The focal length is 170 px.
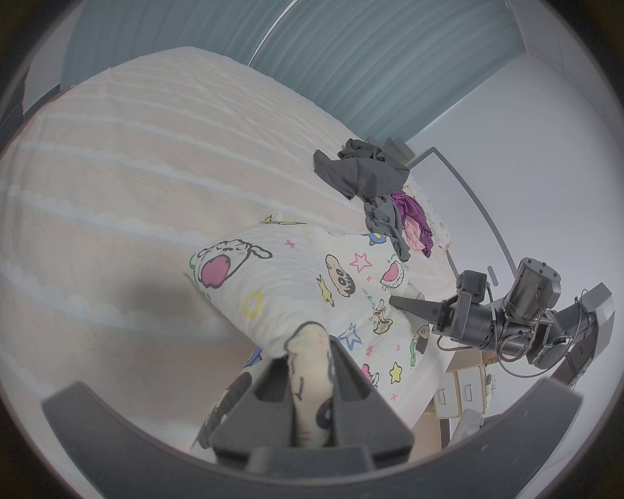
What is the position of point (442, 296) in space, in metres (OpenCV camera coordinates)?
(0.530, 0.190, 0.559)

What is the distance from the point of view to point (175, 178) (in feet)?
0.475

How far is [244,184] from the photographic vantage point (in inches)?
8.03

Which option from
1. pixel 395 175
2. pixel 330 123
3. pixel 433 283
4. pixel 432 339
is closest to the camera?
pixel 432 339

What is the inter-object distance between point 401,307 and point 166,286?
247 millimetres

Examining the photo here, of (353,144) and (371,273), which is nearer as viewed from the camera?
(371,273)

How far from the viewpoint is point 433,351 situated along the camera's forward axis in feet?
1.025

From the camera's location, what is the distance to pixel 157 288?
3.85 inches

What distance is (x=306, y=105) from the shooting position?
0.684 metres

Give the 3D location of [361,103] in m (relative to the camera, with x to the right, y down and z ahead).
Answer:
(0.435, -1.253, 1.130)

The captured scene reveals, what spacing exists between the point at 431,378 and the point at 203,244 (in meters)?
0.476

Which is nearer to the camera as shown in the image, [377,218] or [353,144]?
[377,218]

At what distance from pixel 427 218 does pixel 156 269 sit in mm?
1233

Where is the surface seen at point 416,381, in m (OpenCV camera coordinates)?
(0.193, 0.241, 0.227)

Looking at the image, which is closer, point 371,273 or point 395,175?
point 371,273

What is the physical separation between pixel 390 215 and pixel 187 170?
0.393 meters

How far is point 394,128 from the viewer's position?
1417 mm

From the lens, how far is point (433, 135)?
4.164ft

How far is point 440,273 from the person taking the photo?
701 mm

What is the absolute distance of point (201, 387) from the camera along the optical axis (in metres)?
0.085

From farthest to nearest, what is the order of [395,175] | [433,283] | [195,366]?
[433,283]
[395,175]
[195,366]

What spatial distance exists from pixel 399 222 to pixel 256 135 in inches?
14.88

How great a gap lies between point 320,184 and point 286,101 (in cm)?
50.3
